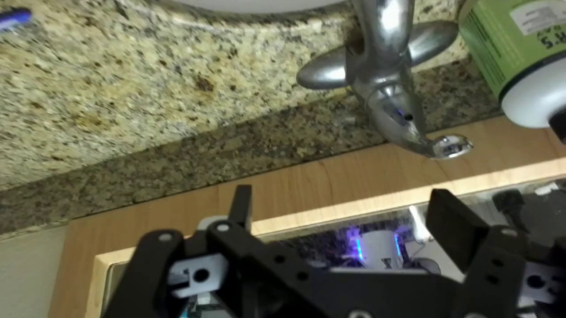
| the spot at pixel (519, 141) z distance from camera (m) | 0.291 |
| the chrome faucet handle at (399, 120) distance from viewpoint (m) | 0.265 |
| range to the spot at pixel (300, 270) (m) | 0.087 |
